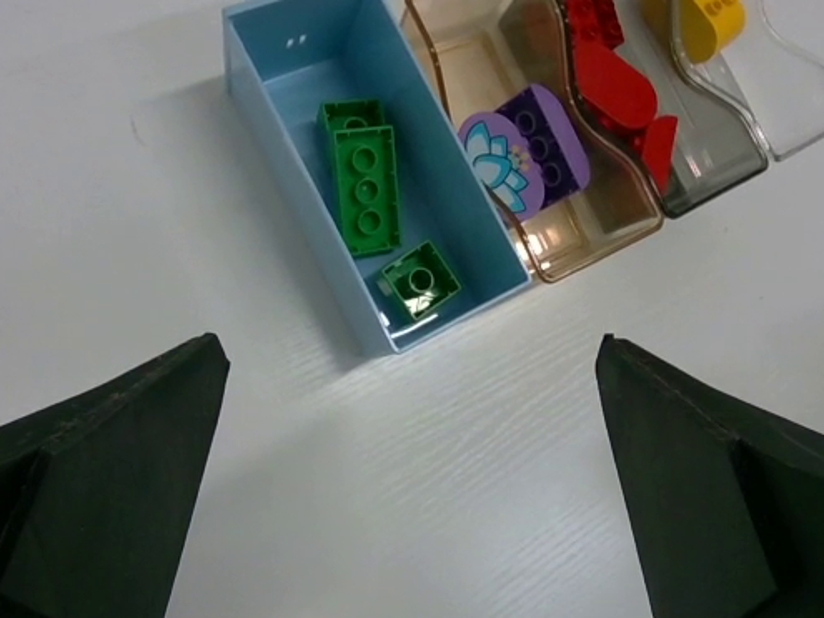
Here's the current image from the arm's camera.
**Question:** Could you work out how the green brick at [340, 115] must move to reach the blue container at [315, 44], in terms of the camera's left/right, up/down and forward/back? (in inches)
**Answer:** 0.5 in left, then 1.4 in up, then 0.2 in back.

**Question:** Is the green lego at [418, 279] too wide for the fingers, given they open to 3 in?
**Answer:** Nope.

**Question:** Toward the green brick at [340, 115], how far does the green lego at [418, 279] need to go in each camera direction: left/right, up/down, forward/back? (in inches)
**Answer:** 1.6 in left, then 3.4 in up, then 0.1 in forward.

